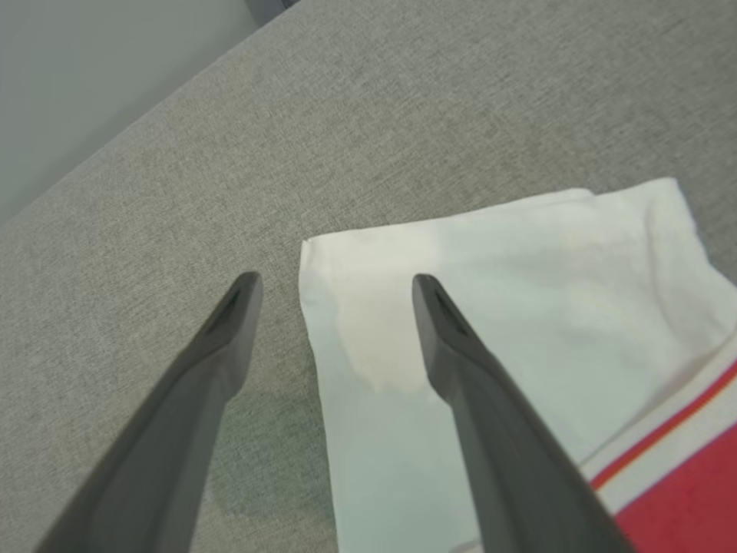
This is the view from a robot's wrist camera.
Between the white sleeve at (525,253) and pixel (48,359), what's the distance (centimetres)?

Estimated: 21.3 cm.

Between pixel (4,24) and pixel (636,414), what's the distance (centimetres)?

Estimated: 54.0 cm.

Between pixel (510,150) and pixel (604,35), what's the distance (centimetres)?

Estimated: 6.0 cm.

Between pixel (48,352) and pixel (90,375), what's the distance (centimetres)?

Estimated: 2.9 cm.

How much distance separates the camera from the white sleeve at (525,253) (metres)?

The depth is 0.139 m.

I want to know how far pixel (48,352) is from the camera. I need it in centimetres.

It's 16.1 cm away.

